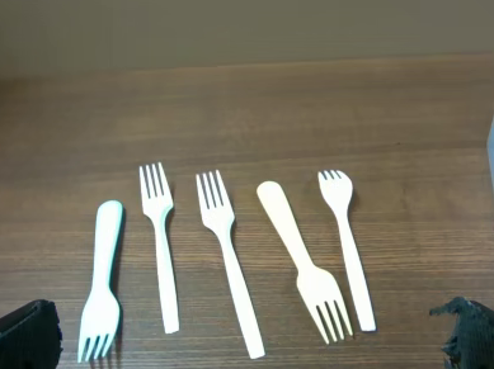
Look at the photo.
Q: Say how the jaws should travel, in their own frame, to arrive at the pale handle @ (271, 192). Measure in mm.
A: You'd move 11 mm right, 105 mm down and 255 mm forward.
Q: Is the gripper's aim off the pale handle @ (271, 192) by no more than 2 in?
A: no
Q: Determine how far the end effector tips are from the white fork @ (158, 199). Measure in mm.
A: Close to 294 mm.
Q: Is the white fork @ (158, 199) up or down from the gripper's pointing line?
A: To aim directly at the white fork @ (158, 199), the end effector must shift, in its own frame, down.
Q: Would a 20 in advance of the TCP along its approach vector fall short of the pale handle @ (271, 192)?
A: no
